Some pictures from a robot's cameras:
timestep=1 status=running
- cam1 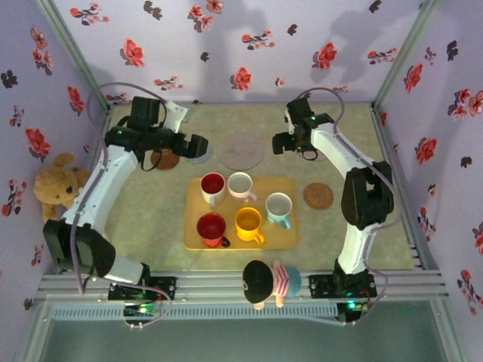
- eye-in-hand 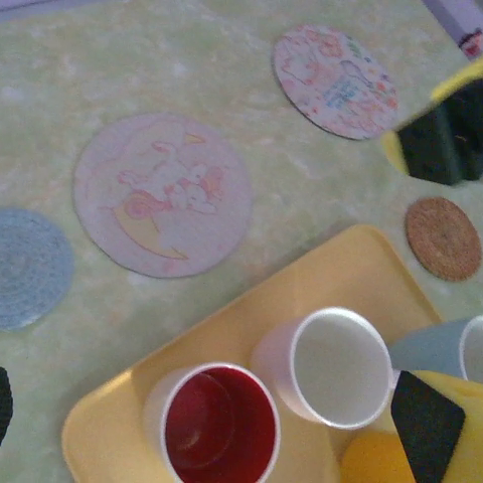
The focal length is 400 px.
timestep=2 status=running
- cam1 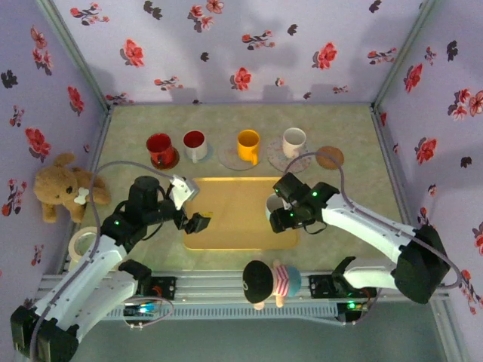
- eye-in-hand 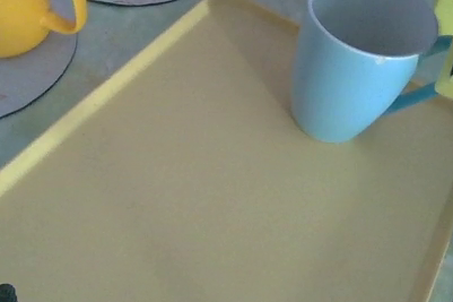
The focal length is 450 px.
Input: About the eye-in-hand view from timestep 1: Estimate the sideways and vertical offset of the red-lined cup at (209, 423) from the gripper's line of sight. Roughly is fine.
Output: 1 cm to the right and 22 cm down to line up with the red-lined cup at (209, 423).
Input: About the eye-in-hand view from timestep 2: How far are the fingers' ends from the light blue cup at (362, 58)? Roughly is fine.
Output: Around 19 cm, I'd say.
